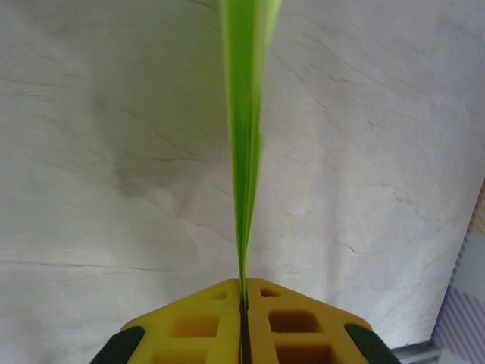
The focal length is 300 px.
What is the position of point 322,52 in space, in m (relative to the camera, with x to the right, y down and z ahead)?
(0.057, -0.089, 0.202)

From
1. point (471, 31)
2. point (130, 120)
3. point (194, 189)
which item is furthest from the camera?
point (471, 31)

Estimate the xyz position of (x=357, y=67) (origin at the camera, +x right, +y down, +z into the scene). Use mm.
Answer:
(89, -87, 222)

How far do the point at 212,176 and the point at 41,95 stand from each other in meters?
0.093

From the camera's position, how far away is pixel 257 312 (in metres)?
0.069

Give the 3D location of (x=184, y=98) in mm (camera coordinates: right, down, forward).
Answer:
(-29, -45, 160)

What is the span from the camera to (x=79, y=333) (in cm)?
15.8

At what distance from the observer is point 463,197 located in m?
0.372

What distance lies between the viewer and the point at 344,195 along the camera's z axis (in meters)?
0.248

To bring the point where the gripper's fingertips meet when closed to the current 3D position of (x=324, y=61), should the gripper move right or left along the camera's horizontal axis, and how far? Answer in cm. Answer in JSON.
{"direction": "right", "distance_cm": 5.8}

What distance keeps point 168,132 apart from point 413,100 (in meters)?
0.231

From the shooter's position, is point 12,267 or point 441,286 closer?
point 12,267

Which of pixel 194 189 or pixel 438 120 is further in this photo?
pixel 438 120

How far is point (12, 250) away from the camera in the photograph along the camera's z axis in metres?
0.134

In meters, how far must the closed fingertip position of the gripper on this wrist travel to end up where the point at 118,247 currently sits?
0.094

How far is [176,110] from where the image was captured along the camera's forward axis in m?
0.159

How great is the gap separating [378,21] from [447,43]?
107 millimetres

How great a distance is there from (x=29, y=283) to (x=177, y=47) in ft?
0.446

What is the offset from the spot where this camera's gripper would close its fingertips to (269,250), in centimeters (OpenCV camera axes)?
(2.1, 1.4, 12.4)

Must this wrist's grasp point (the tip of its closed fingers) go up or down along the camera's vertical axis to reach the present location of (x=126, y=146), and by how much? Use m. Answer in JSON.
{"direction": "up", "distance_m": 0.053}

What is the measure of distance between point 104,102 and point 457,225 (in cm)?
43.5

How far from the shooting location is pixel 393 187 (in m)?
0.283

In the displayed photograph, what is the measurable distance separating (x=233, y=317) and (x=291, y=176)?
0.153 m

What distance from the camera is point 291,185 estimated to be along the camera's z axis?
21.4 centimetres

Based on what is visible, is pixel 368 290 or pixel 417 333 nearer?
pixel 368 290

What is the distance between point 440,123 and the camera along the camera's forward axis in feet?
0.995

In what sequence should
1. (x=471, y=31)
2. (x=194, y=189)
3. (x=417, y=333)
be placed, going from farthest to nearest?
1. (x=417, y=333)
2. (x=471, y=31)
3. (x=194, y=189)
